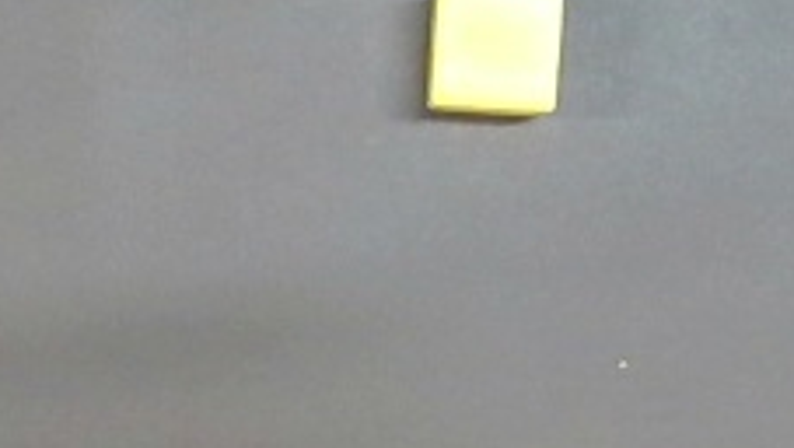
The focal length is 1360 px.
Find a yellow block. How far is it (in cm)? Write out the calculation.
Pixel: (494, 29)
Edge pixels: (430, 44), (559, 52)
Size in pixels = sqrt((559 - 430)^2 + (52 - 44)^2) = 129 px
Real size: about 5.1 cm
Depth = focal length * real size / size in pixels = 1360 * 5.1 / 129 = 53.8 cm
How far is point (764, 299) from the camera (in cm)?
59.2
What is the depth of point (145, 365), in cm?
59.9
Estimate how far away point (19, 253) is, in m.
0.591
